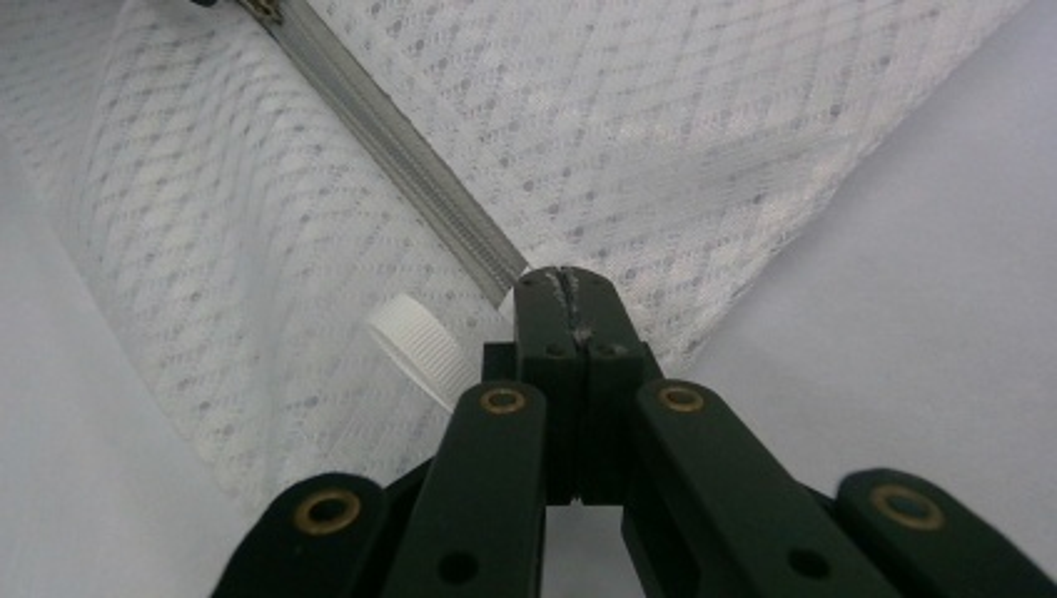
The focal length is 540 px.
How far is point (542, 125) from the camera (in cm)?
12.7
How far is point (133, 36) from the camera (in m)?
0.152
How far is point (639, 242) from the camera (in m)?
0.115
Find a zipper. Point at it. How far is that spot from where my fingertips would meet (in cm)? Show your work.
Where the fingertips would meet: at (570, 330), depth ≈ 11.2 cm
Zipper: at (372, 118), depth ≈ 13.6 cm
Ahead = object depth − fingertip depth = 13.6 − 11.2 = 2.4 cm
Right of the fingertips ≈ -4.8 cm
Down from the fingertips ≈ -5.2 cm
Distance = √(ahead² + right² + down²) = √(2.4² + (-4.8)² + (-5.2)²) = 7.5 cm
